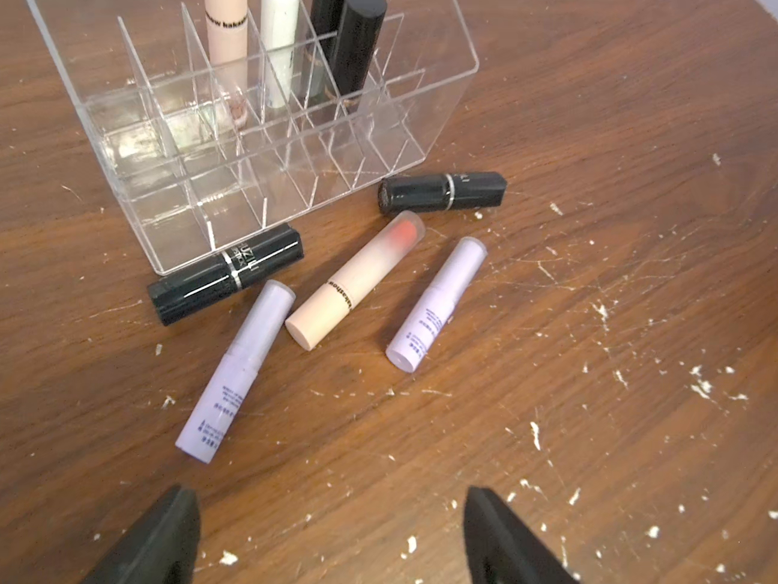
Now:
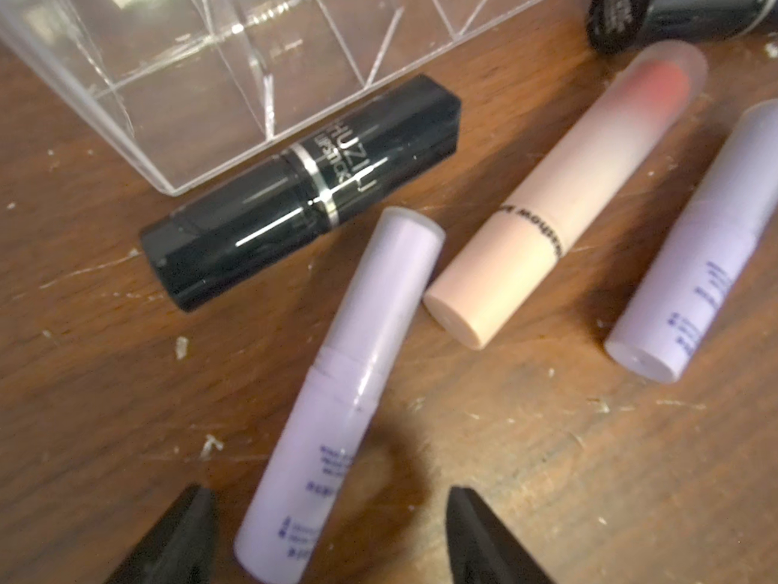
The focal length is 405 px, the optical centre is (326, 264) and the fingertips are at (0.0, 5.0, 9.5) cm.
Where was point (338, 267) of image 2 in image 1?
[243, 310]
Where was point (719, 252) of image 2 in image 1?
[433, 305]
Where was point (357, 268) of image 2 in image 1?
[251, 308]
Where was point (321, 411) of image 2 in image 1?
[226, 371]
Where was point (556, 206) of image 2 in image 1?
[347, 282]
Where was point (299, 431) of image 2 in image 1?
[214, 382]
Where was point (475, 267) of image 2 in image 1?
[308, 309]
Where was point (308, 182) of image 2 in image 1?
[227, 267]
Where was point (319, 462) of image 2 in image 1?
[221, 394]
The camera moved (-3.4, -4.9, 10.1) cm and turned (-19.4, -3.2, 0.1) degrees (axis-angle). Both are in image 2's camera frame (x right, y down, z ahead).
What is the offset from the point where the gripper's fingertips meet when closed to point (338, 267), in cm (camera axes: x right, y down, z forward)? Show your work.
Match in image 1: (243, 310)
Lens distortion: small
Corrected for the turn = (243, 310) rotated by (19.4, 3.2, -0.1) degrees = (265, 171)
Shift in y = 171 − 267 = -96 px
Pixels from centre = 171 − 264 = -93 px
Depth = (focal length × move down − pixels from centre × move ahead) ÷ shift = (405 × (-4.9) − (-93) × 10.1) ÷ (-96) = (-1984.5 − (-939.3)) ÷ (-96) = -1045.2 ÷ (-96) = 10.9 cm
Right of the camera = (x − centre x) × depth ÷ focal length = (338 − 326) × 10.9 ÷ 405 = 0.3 cm
Down from the camera = (y − centre y) × depth ÷ focal length = (267 − 264) × 10.9 ÷ 405 = 0.1 cm
From the fingertips = (right, down, depth) − fingertips = (0.3, 0.1, 10.9) − (0.0, 5.0, 9.5) = (0.3, -4.9, 1.4) cm
Between the fingers? no
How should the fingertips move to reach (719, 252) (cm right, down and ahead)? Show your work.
Match in image 1: (433, 305)
Lens distortion: small
Corrected for the turn = (433, 305) rotated by (19.4, 3.2, -0.1) degrees = (461, 165)
Shift in x = 461 − 719 = -258 px
Pixels from centre = 461 − 326 = 135 px
Depth = (focal length × move right − pixels from centre × move ahead) ÷ shift = (405 × (-3.4) − 135 × 10.1) ÷ (-258) = (-1377 − 1363.5) ÷ (-258) = -2740.5 ÷ (-258) = 10.6 cm
Right of the camera = (x − centre x) × depth ÷ focal length = (719 − 326) × 10.6 ÷ 405 = 10.3 cm
Down from the camera = (y − centre y) × depth ÷ focal length = (252 − 264) × 10.6 ÷ 405 = -0.3 cm
From the fingertips = (right, down, depth) − fingertips = (10.3, -0.3, 10.6) − (0.0, 5.0, 9.5) = (10.3, -5.3, 1.1) cm
Between the fingers? no
